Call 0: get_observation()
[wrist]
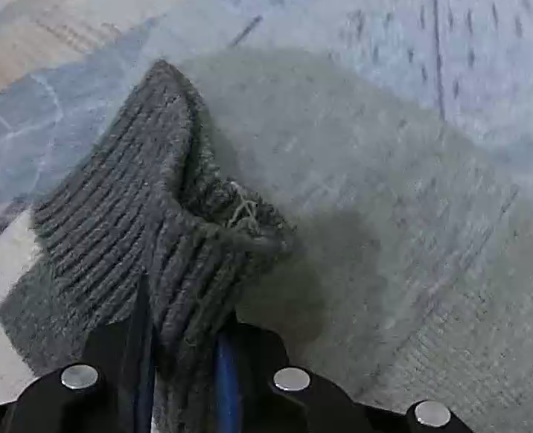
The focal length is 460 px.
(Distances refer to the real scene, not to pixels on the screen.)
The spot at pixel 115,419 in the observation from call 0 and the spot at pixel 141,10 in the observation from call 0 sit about 20cm from each other.
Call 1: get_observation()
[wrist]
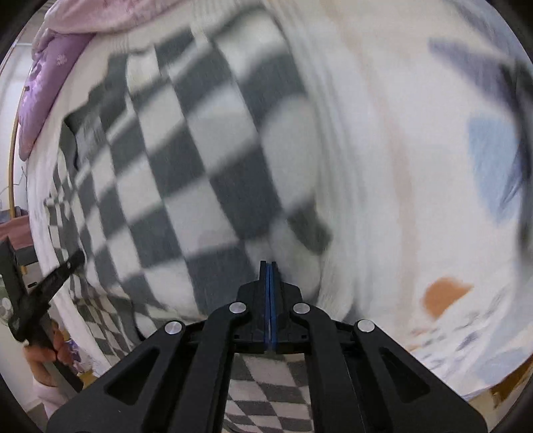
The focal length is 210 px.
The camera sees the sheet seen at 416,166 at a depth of 7cm.
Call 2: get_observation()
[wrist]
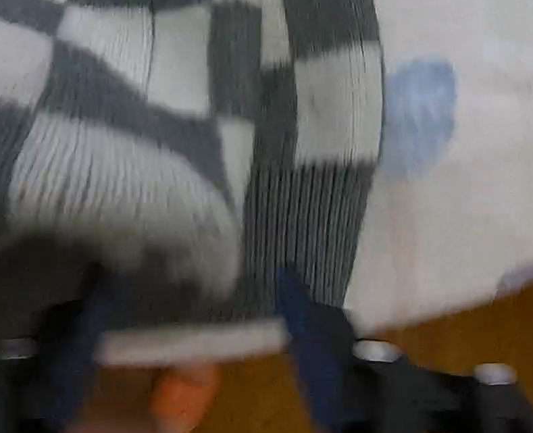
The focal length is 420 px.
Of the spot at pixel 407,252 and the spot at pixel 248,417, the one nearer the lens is the spot at pixel 407,252.
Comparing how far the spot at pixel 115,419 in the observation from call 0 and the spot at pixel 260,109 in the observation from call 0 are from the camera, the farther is the spot at pixel 260,109 in the observation from call 0.
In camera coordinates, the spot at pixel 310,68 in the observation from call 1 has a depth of 8cm.
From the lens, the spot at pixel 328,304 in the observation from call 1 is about 9cm away.
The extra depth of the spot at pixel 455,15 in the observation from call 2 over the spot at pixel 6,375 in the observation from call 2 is 12cm.
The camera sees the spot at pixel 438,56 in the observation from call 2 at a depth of 19cm.
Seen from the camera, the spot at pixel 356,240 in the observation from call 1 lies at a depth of 9cm.
